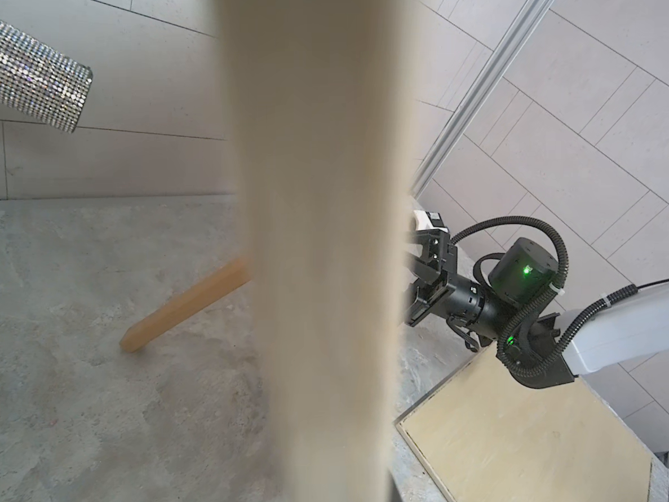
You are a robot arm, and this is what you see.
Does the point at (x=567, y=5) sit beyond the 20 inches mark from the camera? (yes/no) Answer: yes
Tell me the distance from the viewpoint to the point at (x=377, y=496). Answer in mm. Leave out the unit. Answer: 77
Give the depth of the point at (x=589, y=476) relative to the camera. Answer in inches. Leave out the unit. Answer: 19.5
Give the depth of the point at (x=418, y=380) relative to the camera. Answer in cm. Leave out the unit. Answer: 47.5
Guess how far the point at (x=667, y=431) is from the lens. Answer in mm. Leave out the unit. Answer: 655
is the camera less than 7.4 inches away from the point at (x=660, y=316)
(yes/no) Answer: no
